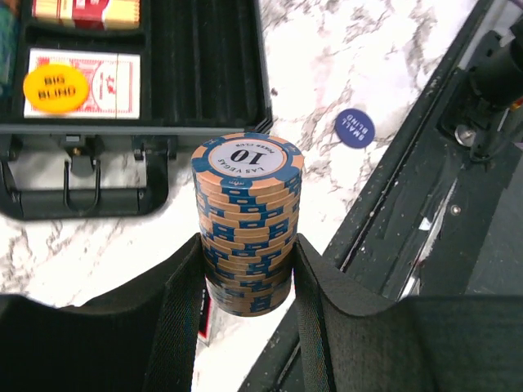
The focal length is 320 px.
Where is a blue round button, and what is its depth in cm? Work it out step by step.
Pixel: (355, 126)
Endpoints: (339, 113), (369, 143)
Size in the image = sqrt((369 - 339)**2 + (143 - 113)**2) = 42 px
Physical size ~ 4.8 cm
Distance from the camera = focal length * physical size / size in the image = 320 * 4.8 / 42 = 36.6 cm
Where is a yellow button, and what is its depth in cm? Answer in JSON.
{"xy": [55, 87], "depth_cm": 26.8}
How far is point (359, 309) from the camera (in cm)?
4.0
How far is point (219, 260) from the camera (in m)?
0.121
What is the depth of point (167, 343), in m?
0.076
